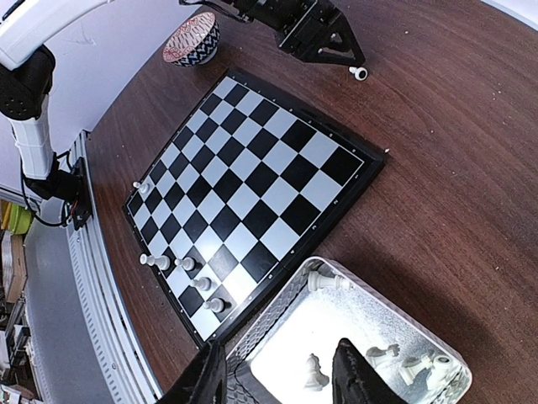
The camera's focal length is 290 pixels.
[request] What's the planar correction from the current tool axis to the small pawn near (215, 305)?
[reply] Left: 0.06 m, then down: 0.13 m
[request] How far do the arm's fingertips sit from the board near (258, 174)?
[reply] 0.24 m
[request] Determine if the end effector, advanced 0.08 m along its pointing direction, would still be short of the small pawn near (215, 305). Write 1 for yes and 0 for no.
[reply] 1
